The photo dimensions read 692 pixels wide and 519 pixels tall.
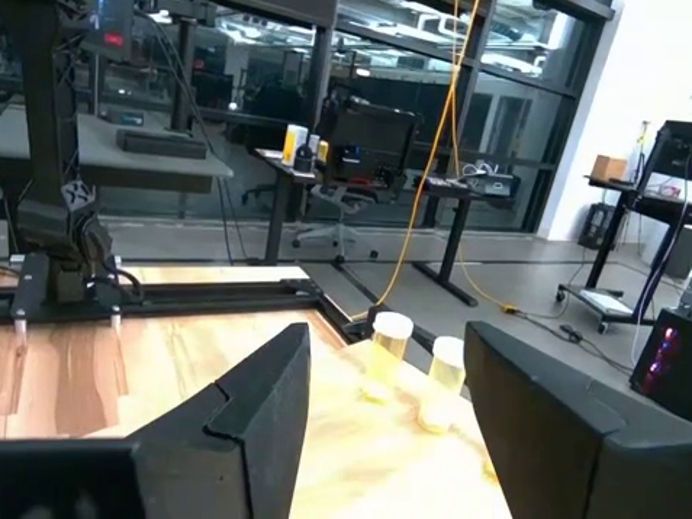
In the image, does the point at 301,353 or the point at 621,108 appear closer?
the point at 301,353

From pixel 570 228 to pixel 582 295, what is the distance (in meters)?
2.219

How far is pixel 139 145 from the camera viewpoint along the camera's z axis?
1116 millimetres

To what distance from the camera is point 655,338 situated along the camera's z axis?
2697 millimetres

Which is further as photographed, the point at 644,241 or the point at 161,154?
the point at 644,241

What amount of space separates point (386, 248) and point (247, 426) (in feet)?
14.089

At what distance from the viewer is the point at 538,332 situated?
3208mm

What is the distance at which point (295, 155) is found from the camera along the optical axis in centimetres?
296.4

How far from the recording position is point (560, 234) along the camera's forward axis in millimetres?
5666

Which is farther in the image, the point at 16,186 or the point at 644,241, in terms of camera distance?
the point at 644,241

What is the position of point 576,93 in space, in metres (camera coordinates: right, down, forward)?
(2.593, -1.867, 5.208)

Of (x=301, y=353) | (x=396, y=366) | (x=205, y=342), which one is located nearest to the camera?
(x=301, y=353)

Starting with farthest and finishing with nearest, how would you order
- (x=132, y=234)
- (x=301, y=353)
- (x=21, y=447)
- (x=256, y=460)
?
1. (x=132, y=234)
2. (x=301, y=353)
3. (x=256, y=460)
4. (x=21, y=447)

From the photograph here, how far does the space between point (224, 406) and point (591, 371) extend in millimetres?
3222

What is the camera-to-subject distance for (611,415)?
0.062 metres

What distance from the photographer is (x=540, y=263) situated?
4.891 m

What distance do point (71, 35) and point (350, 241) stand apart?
3.705 meters

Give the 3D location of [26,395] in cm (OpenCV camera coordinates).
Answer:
(-33.2, 14.1, 48.7)

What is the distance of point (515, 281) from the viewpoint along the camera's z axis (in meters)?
4.158

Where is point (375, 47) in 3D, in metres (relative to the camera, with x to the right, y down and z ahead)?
(0.248, -1.816, 3.990)

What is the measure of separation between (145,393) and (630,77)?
19.234ft

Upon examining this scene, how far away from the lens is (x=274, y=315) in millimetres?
764

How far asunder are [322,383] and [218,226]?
369.0cm
